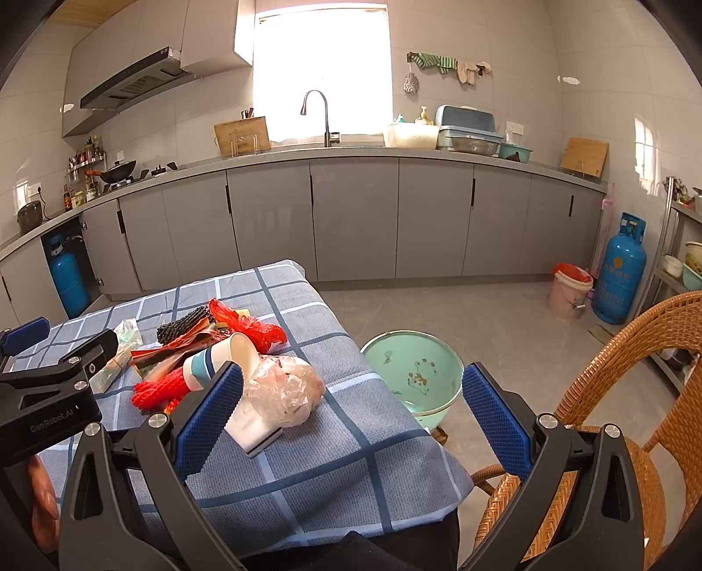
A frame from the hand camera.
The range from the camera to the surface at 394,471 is 23.8 cm.
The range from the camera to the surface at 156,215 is 120.6 cm.
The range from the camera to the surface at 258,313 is 48.5 cm.
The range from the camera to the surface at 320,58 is 129.9 cm.
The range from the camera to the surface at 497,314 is 127.8 cm.
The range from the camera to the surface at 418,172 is 119.8 cm.
